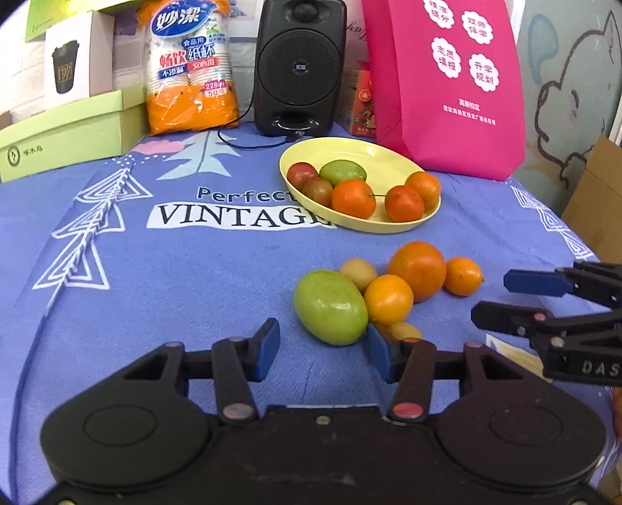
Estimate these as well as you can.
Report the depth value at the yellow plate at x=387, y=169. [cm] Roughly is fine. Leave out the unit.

37

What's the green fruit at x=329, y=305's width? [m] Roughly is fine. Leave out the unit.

0.04

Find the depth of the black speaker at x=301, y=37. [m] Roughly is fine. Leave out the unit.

0.32

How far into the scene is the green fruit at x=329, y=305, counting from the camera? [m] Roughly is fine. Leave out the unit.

0.15

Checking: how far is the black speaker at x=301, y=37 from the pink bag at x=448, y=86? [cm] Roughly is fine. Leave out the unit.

23

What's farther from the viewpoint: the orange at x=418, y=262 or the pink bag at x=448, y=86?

pink bag

